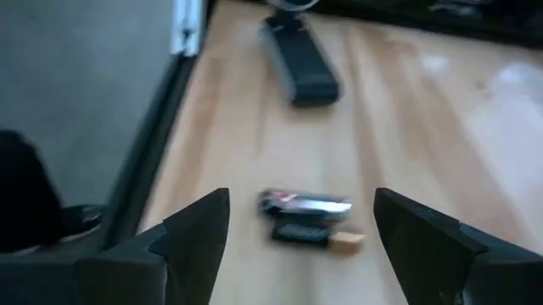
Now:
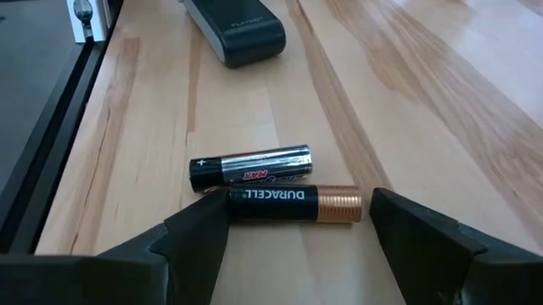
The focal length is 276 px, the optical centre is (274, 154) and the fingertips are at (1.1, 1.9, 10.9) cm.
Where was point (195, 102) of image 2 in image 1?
[263, 130]
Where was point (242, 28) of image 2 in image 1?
[311, 81]
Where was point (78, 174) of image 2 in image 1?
[174, 177]
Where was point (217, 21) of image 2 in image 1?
[292, 70]
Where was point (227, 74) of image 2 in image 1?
[290, 112]
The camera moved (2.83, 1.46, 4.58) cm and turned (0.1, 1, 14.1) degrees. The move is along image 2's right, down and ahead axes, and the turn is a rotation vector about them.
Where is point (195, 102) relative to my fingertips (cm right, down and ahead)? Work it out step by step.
Match in image 1: (263, 130)
Lens distortion: small
With the camera's turn undone = (263, 130) rotated by (-0.1, -1, -14.1) degrees = (253, 134)
Disparity in x = 253 − 195 = 58 px
Pixels from centre = 253 − 274 = -21 px
Depth = (focal length × move right − pixels from centre × move ahead) / disparity = (276 × 2.83 − (-21) × 4.58) / 58 = (781.08 − (-96.18)) / 58 = 877.26 / 58 = 15.1 cm
Right of the camera = (x − centre x) × depth / focal length = (195 − 274) × 15.1 / 276 = -4.3 cm
Down from the camera = (y − centre y) × depth / focal length = (102 − 154) × 15.1 / 276 = -2.8 cm
From the fingertips = (right, down, depth) − fingertips = (-4.3, -2.8, 15.1) − (1.1, 1.9, 10.9) = (-5.4, -4.7, 4.2) cm
Is that point where the fingertips would close? no
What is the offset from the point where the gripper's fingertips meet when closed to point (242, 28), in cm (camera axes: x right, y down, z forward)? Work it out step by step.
Match in image 1: (311, 81)
Lens distortion: small
With the camera's turn undone = (311, 81) rotated by (-0.1, -1, -14.1) degrees = (287, 75)
Disparity in y = 75 − 28 = 47 px
Pixels from centre = 75 − 154 = -79 px
Depth = (focal length × move down − pixels from centre × move ahead) / disparity = (276 × 1.46 − (-79) × 4.58) / 47 = (402.96 − (-361.82)) / 47 = 764.78 / 47 = 16.3 cm
Right of the camera = (x − centre x) × depth / focal length = (242 − 274) × 16.3 / 276 = -1.9 cm
Down from the camera = (y − centre y) × depth / focal length = (28 − 154) × 16.3 / 276 = -7.4 cm
From the fingertips = (right, down, depth) − fingertips = (-1.9, -7.4, 16.3) − (1.1, 1.9, 10.9) = (-3.0, -9.3, 5.4) cm
Is that point where the fingertips would close? no
